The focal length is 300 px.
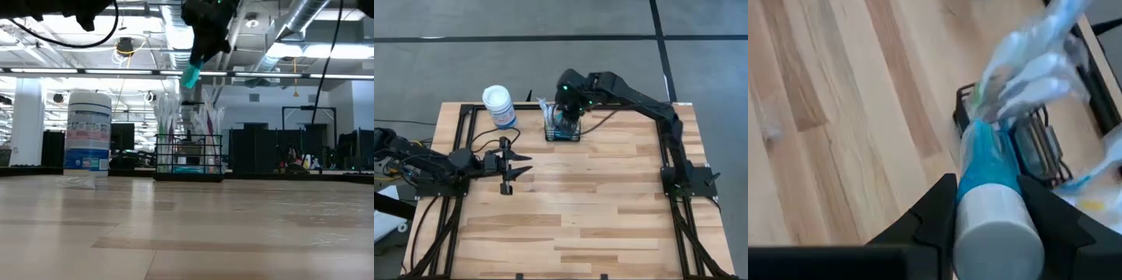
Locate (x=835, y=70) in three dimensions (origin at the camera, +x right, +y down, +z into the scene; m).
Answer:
(-0.129, -0.090, 0.391)

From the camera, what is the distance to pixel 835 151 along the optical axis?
14.78 inches

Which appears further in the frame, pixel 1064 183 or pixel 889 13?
pixel 889 13

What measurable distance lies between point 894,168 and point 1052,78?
0.765ft

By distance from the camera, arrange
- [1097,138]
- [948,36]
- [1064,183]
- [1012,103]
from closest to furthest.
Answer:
1. [1012,103]
2. [1064,183]
3. [1097,138]
4. [948,36]

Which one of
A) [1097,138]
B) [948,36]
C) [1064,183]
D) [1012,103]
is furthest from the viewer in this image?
[948,36]

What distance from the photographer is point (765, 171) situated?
377 millimetres

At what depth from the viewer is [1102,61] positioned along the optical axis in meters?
0.37

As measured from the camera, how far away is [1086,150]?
35.6 centimetres

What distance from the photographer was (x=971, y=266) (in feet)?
0.23

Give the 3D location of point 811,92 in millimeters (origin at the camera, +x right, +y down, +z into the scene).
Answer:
(-156, -61, 388)

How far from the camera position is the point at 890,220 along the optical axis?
359 millimetres

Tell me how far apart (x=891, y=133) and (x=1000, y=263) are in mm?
315

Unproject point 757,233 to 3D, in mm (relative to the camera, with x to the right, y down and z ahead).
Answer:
(-210, 111, 366)

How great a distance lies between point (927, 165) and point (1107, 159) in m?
0.21

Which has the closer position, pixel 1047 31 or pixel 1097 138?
pixel 1047 31

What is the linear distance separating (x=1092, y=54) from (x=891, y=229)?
387 millimetres

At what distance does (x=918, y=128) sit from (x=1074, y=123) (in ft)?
0.65

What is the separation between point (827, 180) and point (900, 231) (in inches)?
13.02

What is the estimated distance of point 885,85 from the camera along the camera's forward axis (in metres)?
0.38

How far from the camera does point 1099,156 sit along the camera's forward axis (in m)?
0.35

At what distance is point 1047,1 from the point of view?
0.38 metres
